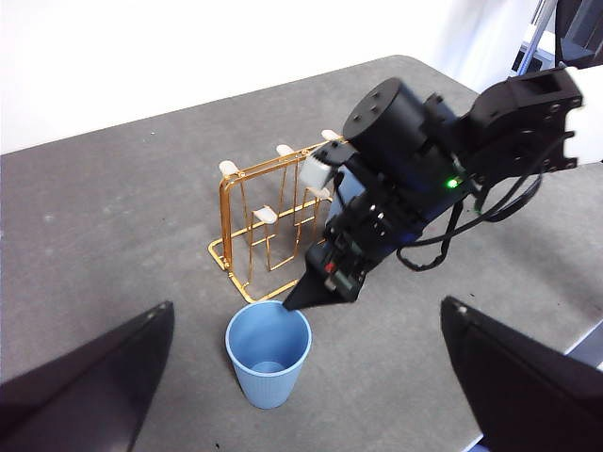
Q1. Sideways move to line up with the cup, please. In metres, please. No need to be exact. Just the number. Positive means left.
A1. +0.05

Q2. Is the separation between the rack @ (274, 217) and the tool tip below 0.7 m? Reply YES or NO.
A2. YES

Q3. Suppose you drive the end effector forward by 0.2 m. Would you still come up short of the cup? Reply YES or NO.
A3. YES

Q4. What is the vertical displacement of the cup from the gripper axis in the tool frame in metres? No need to be exact. Just the number. Count down as positive.
A4. +0.24

